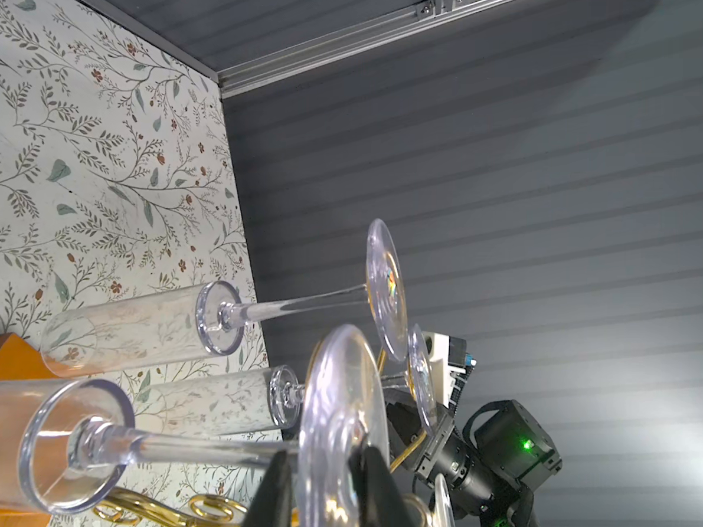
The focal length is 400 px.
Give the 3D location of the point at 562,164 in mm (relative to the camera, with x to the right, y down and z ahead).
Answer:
(368, -163, 717)

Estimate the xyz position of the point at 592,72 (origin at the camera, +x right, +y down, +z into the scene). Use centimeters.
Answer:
(41.0, -30.7, 69.4)

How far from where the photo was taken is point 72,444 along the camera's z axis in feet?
0.462

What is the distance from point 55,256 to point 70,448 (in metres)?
0.321

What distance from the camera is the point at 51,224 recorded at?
381 mm

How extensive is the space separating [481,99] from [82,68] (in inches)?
24.88

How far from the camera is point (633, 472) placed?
745 millimetres

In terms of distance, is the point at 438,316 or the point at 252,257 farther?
the point at 252,257

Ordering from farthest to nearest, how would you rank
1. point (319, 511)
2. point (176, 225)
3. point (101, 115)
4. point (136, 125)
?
point (176, 225) → point (136, 125) → point (101, 115) → point (319, 511)

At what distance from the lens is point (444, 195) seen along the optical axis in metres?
0.763

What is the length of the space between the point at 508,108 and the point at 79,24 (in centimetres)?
67.2

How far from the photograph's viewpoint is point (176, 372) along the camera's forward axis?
1.752 ft

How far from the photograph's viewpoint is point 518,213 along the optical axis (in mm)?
739

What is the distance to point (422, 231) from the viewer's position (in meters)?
0.777

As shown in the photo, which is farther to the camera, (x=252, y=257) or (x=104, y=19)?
(x=252, y=257)

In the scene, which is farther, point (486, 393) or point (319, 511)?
point (486, 393)

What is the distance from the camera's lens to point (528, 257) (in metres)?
0.743

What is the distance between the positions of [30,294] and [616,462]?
0.912 meters

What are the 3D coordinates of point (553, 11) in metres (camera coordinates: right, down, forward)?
(0.350, -0.411, 0.697)

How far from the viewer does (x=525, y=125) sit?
28.48 inches

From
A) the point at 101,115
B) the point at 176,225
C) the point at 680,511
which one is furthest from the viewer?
the point at 680,511

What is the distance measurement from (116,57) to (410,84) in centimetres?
50.3
